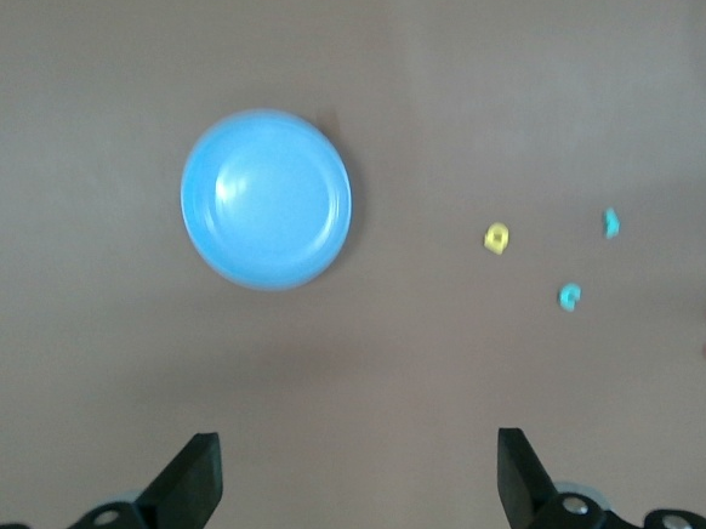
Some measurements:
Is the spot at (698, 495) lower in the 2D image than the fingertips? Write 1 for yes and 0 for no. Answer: 1
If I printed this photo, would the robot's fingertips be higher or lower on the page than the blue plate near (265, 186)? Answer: lower
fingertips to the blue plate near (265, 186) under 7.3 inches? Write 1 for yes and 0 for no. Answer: 0
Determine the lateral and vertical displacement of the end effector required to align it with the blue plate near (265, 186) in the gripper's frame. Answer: 5.6 inches to the left / 4.7 inches up
